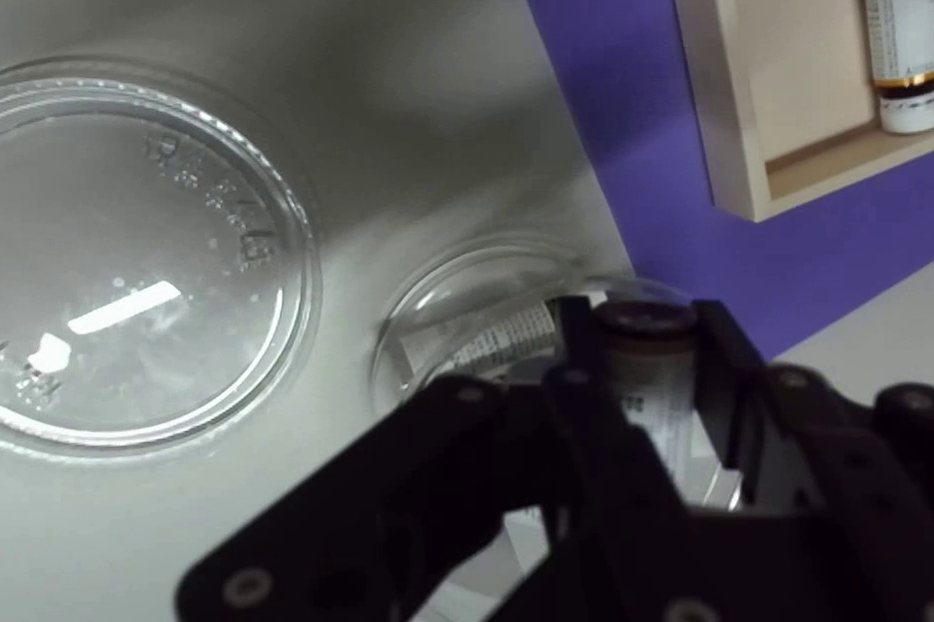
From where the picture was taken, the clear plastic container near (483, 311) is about twenty-six centimetres away.
